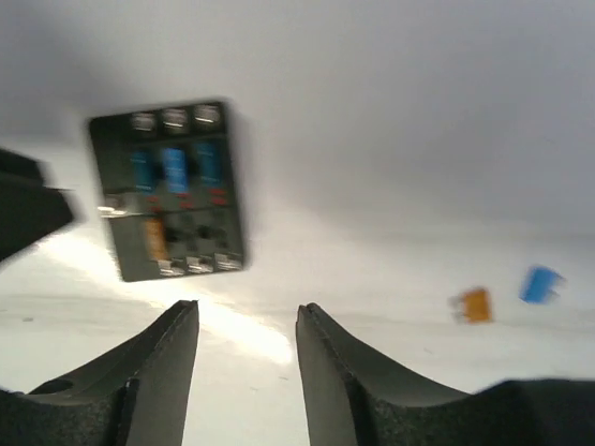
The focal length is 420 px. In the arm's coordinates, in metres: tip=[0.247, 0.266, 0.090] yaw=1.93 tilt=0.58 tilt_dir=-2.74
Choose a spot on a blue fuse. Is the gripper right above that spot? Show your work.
Blue fuse: pixel (174, 155)
Going straight down, the gripper lands at: (249, 250)
Gap right in the picture ≈ -0.037 m
Gap up in the picture ≈ 0.050 m
Picture right, in the arm's axes = (cos(yaw), sin(yaw)) = (cos(1.93), sin(1.93)) = (-0.352, 0.936)
Picture up, in the arm's axes = (-sin(yaw), cos(yaw)) = (-0.936, -0.352)
Move = gap right × picture right + gap up × picture up = -0.037 × (-0.352, 0.936) + 0.050 × (-0.936, -0.352) = (-0.034, -0.052) m
Goal = tip + move = (0.247, 0.266) + (-0.034, -0.052) = (0.213, 0.214) m
Length of the move = √((-0.034)² + (-0.052)²) = 0.062 m
Lined up (within 0.02 m)? 0.062 ≥ 0.02, so no
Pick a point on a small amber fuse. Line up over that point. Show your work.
Small amber fuse: pixel (155, 236)
Going straight down, the gripper lands at: (249, 250)
Gap right in the picture ≈ -0.049 m
Gap up in the picture ≈ 0.009 m
Picture right, in the arm's axes = (cos(yaw), sin(yaw)) = (cos(1.93), sin(1.93)) = (-0.352, 0.936)
Picture up, in the arm's axes = (-sin(yaw), cos(yaw)) = (-0.936, -0.352)
Move = gap right × picture right + gap up × picture up = -0.049 × (-0.352, 0.936) + 0.009 × (-0.936, -0.352) = (0.009, -0.049) m
Goal = tip + move = (0.247, 0.266) + (0.009, -0.049) = (0.256, 0.217) m
Length of the move = √(0.009² + (-0.049)²) = 0.050 m
Lined up already (within 0.02 m)? 0.050 ≥ 0.02, so no
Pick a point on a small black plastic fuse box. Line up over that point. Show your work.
Small black plastic fuse box: pixel (169, 208)
Going straight down, the gripper lands at: (249, 250)
Gap right in the picture ≈ -0.040 m
Gap up in the picture ≈ 0.024 m
Picture right, in the arm's axes = (cos(yaw), sin(yaw)) = (cos(1.93), sin(1.93)) = (-0.352, 0.936)
Picture up, in the arm's axes = (-sin(yaw), cos(yaw)) = (-0.936, -0.352)
Move = gap right × picture right + gap up × picture up = -0.040 × (-0.352, 0.936) + 0.024 × (-0.936, -0.352) = (-0.008, -0.046) m
Goal = tip + move = (0.247, 0.266) + (-0.008, -0.046) = (0.239, 0.220) m
Length of the move = √((-0.008)² + (-0.046)²) = 0.047 m
Lined up already (within 0.02 m)? 0.047 ≥ 0.02, so no
